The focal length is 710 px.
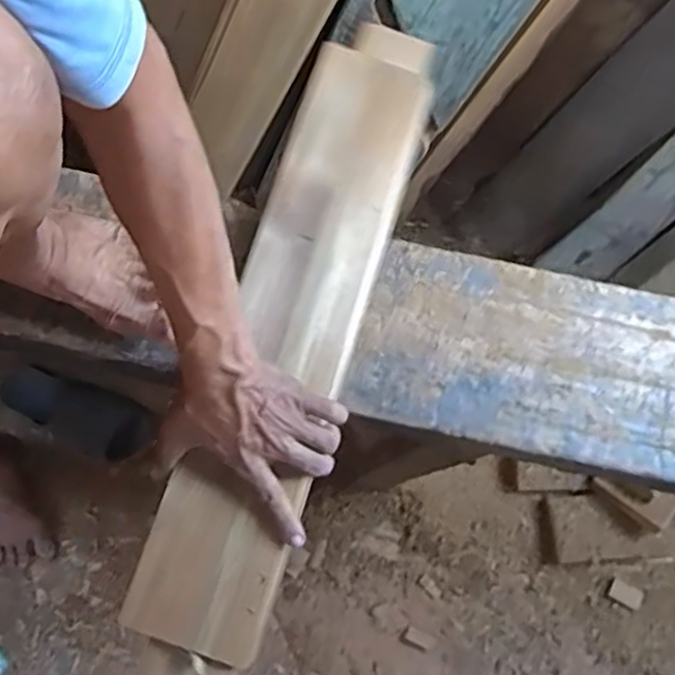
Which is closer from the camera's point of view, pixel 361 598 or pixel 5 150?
pixel 5 150

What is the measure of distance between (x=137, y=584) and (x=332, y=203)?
384 millimetres

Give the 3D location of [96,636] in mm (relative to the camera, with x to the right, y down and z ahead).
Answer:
(-402, 489, 1140)

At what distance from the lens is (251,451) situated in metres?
0.579

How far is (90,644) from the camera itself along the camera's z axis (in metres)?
1.134

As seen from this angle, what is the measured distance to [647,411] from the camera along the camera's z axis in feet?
2.441

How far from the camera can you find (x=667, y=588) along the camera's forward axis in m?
1.252

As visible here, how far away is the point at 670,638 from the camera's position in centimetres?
123.5

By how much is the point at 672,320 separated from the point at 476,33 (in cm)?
38.9

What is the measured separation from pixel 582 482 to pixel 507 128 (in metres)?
0.601

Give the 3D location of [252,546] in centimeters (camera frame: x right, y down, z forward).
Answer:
(-7.7, 17.6, 60.5)

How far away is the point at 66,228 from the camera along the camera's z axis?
1.962 ft

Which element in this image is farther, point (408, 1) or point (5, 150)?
point (408, 1)

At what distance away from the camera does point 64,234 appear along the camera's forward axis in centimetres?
59.2

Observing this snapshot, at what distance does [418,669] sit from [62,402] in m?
0.738

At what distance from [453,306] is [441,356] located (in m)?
0.053

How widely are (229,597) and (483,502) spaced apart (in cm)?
75.0

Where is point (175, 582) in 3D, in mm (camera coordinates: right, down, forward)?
(-139, 203, 585)

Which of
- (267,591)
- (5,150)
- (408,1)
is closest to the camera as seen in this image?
(5,150)

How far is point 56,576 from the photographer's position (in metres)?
1.157

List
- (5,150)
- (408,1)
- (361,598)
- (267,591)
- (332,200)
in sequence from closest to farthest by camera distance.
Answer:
(5,150), (267,591), (332,200), (408,1), (361,598)

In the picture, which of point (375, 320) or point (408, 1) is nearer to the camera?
point (375, 320)

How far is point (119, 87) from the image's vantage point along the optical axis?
13.97 inches
